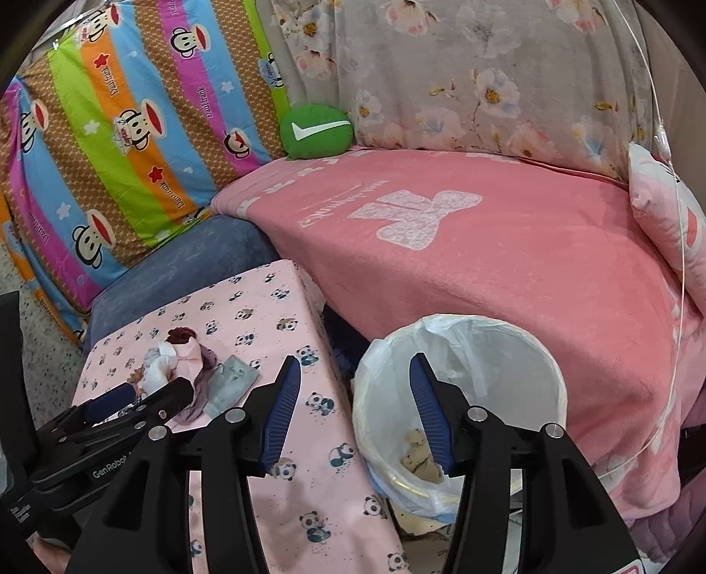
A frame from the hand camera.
The picture puts the sofa @ column 508, row 274 at a depth of 0.35 metres.
Between the round cushion @ column 316, row 130 and point column 436, row 178, the one more in the foreground is point column 436, row 178.
The distance from the camera to point column 185, row 395 is 0.14 metres.
Going straight from the sofa @ column 508, row 274 to point column 339, row 412 covers 0.30 metres.
In this image, the depth of point column 302, row 495 is roughly 0.22 metres.
The camera sees point column 224, row 130 at a depth of 0.89 metres.
The direct distance between the round cushion @ column 316, row 130 and point column 534, row 284 works out to 1.14 metres.
Measured in 3D, the distance from point column 185, row 395 to point column 557, row 325 is 0.38 metres.
